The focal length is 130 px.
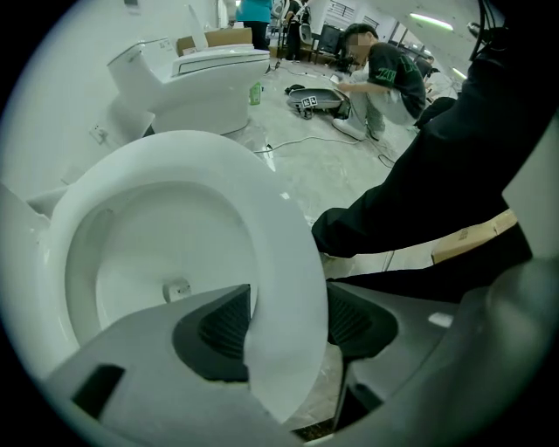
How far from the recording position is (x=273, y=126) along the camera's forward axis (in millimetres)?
739

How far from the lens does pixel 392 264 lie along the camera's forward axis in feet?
1.803

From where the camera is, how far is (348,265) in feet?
1.732

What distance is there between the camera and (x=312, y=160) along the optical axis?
0.671 m

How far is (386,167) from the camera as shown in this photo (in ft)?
2.467

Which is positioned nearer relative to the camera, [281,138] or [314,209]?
[314,209]

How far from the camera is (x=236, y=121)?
635mm

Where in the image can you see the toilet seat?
[262,201]

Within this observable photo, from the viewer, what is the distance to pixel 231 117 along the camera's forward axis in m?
0.601

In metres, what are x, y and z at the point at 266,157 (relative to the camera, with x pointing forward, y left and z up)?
(0.639, 0.078, 0.339)

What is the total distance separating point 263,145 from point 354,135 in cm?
66.7

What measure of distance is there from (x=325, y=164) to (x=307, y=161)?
0.100 m

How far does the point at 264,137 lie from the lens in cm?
68.9

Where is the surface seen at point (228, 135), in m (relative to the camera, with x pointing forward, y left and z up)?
(0.668, 0.318, 0.519)

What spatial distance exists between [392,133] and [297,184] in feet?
4.571

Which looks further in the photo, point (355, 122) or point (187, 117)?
point (355, 122)

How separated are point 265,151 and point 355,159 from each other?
1.826ft

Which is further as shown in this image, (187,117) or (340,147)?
(340,147)
